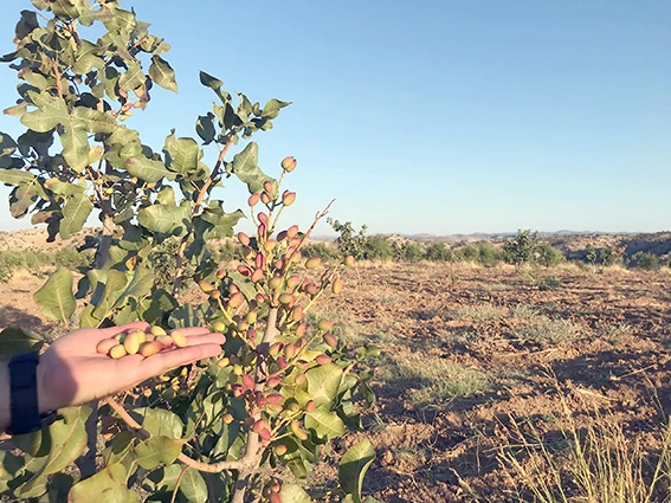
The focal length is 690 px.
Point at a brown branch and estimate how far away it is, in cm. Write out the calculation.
Position in the image: (182, 456)
Edge pixels: (105, 402), (250, 468)
Apparent size = √((250 - 105)² + (468 - 402)²) = 159 px
Actual size ≈ 13.3 cm
Depth = focal length · actual size / apparent size = 690 · 13.3 / 159 = 57.7 cm
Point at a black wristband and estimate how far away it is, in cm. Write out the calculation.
Position in the image: (24, 394)
Edge pixels: (24, 353), (24, 433)
Apparent size = 433 - 353 = 80 px
Actual size ≈ 6.4 cm
Depth = focal length · actual size / apparent size = 690 · 6.4 / 80 = 55.2 cm
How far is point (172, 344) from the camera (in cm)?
61.0
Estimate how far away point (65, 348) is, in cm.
59.8
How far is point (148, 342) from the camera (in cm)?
58.8
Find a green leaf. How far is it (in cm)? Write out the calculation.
Position in the image: (62, 444)
Edge pixels: (25, 495), (86, 406)
Apparent size = √((86 - 25)² + (495 - 406)²) = 108 px
Actual size ≈ 8.6 cm
Depth = focal length · actual size / apparent size = 690 · 8.6 / 108 = 54.9 cm
